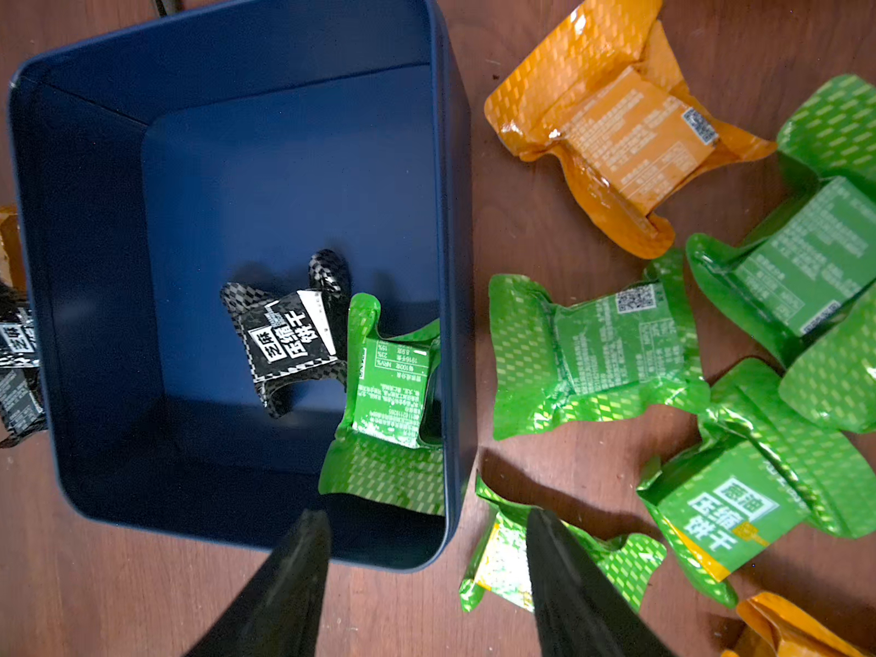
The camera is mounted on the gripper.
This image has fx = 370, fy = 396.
From the viewpoint of someone looking out from the camera, is the black cookie packet at (289, 331) on their right or left? Left.
With 12 o'clock as straight ahead, which is closer to the direction of the black cookie packet at (289, 331) for a viewer at the camera looking where it looks: 9 o'clock or 3 o'clock? 9 o'clock.
